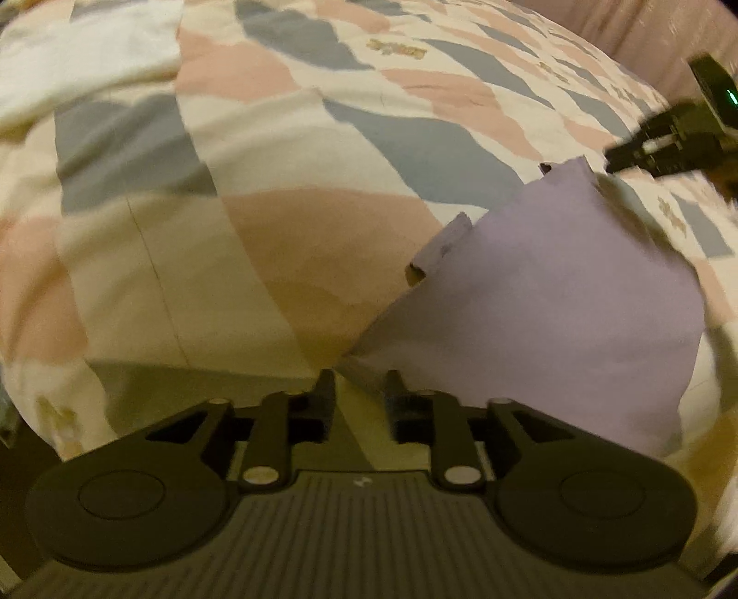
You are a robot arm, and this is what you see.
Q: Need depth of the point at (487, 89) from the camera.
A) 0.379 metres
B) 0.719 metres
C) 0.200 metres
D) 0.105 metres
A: A)
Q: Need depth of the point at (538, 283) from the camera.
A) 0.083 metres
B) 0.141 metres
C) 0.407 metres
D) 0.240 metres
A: D)
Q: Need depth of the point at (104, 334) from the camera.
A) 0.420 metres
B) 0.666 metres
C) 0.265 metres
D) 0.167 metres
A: D)
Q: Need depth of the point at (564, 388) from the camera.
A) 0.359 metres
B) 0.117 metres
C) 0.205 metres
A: C)
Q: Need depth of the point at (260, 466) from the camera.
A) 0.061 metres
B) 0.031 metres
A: A)
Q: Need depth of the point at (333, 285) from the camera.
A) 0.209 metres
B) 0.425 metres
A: A)
